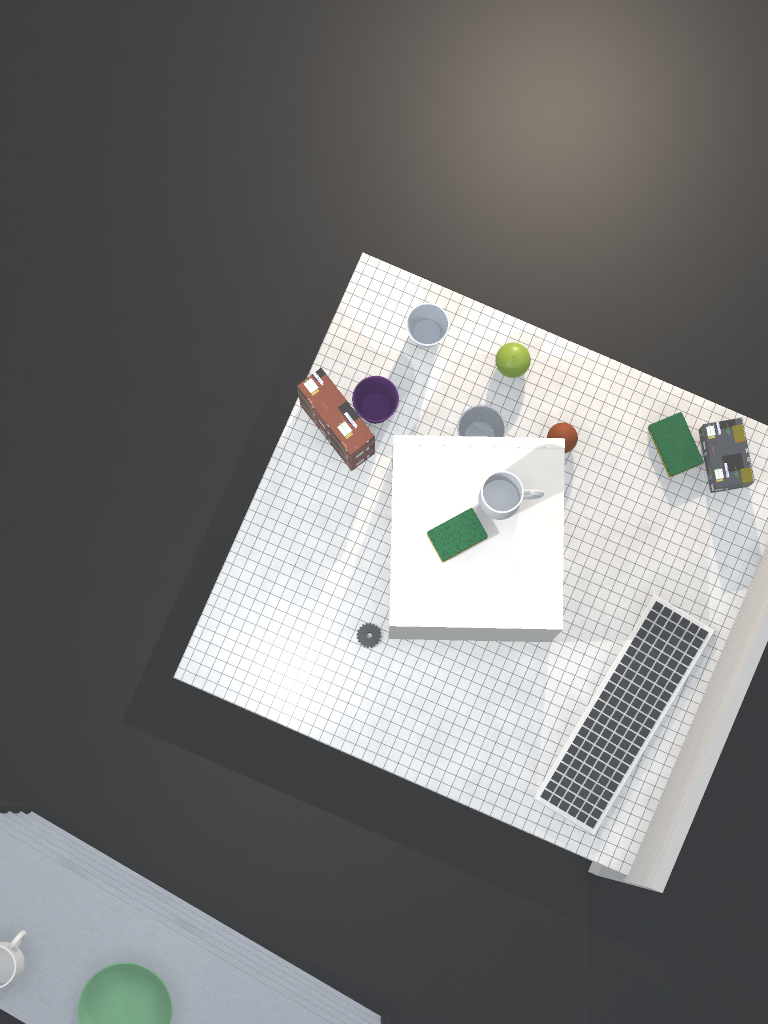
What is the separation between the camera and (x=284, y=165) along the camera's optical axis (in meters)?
5.53

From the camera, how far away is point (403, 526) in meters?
4.31

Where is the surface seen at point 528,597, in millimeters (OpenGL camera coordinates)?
(247, -146, -4297)

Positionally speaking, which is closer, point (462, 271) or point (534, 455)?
point (534, 455)

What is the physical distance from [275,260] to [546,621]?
1513 mm

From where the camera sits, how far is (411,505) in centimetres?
431.6

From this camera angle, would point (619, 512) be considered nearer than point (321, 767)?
Yes

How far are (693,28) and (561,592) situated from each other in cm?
179.8

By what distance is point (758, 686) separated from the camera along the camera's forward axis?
5.40 meters

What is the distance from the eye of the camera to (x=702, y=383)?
5479 millimetres

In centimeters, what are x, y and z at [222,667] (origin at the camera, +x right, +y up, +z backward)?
(-29.5, -28.4, -459.6)

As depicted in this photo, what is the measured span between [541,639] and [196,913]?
3.987 ft

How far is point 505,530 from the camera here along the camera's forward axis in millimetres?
4311

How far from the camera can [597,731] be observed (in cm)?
456.7

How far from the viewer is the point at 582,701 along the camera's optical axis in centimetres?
459.1

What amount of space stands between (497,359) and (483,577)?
50.8 cm

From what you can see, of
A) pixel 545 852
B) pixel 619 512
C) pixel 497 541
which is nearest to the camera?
pixel 497 541

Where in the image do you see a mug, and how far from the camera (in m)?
(504, 495), 4.314 m

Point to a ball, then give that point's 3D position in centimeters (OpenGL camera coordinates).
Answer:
(564, 432), at (32.9, 14.5, -459.3)
